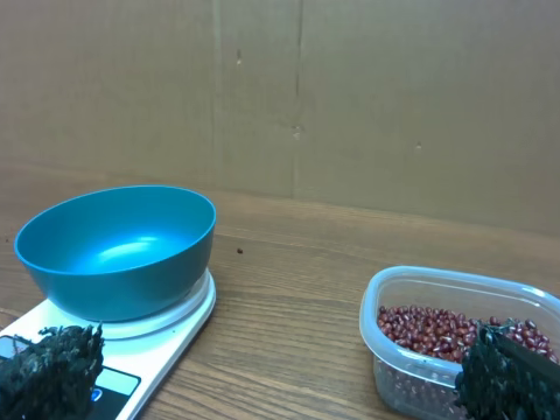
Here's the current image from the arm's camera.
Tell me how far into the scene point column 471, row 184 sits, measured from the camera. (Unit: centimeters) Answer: 55.7 cm
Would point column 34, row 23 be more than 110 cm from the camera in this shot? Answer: no
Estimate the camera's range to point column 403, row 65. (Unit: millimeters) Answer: 526 mm
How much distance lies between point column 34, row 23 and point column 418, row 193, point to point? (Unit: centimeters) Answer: 72.7 cm
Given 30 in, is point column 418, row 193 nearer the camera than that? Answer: yes
